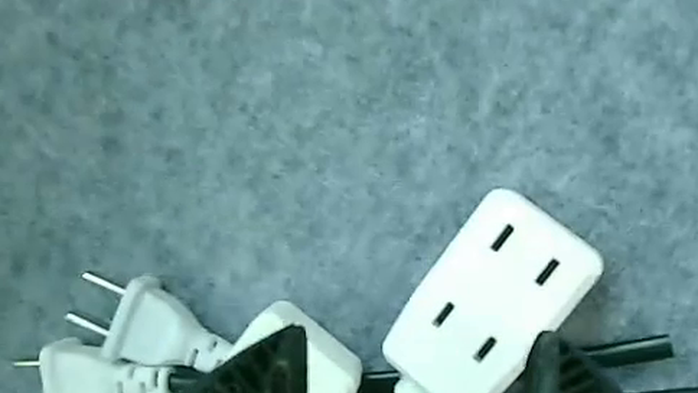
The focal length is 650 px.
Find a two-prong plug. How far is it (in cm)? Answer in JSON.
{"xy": [153, 330], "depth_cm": 19.1}
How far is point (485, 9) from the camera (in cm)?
16.8
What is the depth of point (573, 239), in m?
0.161
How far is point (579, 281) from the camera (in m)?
0.162
